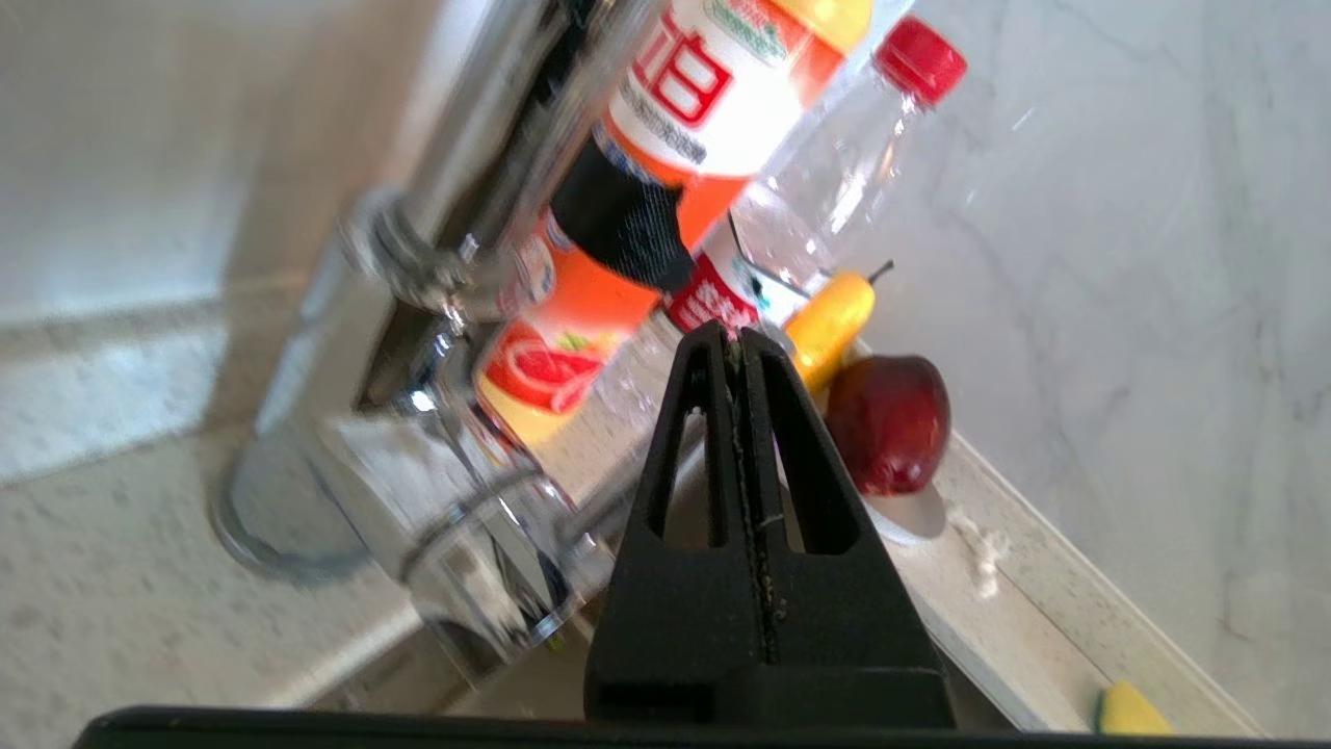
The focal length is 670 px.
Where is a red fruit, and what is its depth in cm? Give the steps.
Location: (889, 409)
Endpoints: (888, 357), (888, 494)
Apparent span = 494 - 357 = 137 px
True span ≈ 8.3 cm
Depth = focal length * true span / apparent span = 670 * 8.3 / 137 = 40.6 cm
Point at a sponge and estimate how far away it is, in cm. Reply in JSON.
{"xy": [1129, 716], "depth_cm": 39.9}
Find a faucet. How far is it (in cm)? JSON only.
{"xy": [381, 474], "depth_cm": 15.4}
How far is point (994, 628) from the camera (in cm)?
41.0
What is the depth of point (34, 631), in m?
0.15
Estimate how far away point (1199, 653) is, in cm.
43.6
